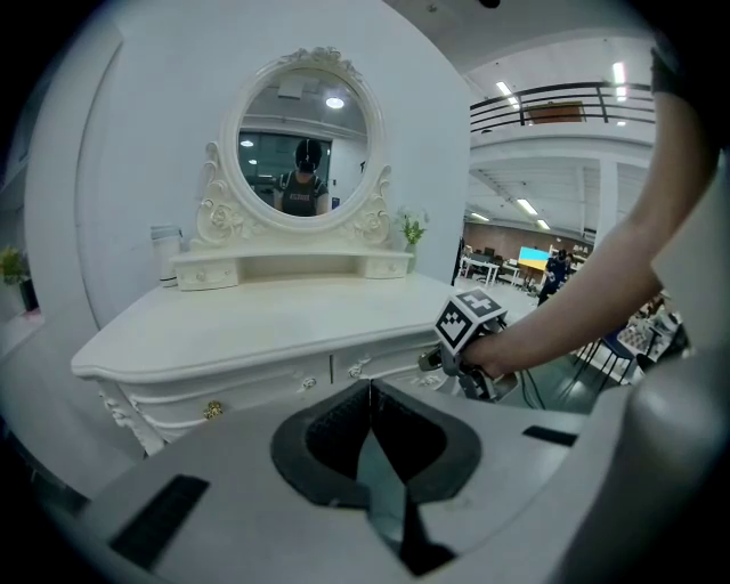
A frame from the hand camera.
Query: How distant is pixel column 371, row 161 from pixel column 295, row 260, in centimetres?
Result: 45.7 centimetres
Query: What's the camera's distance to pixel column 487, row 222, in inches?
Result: 154.3 inches
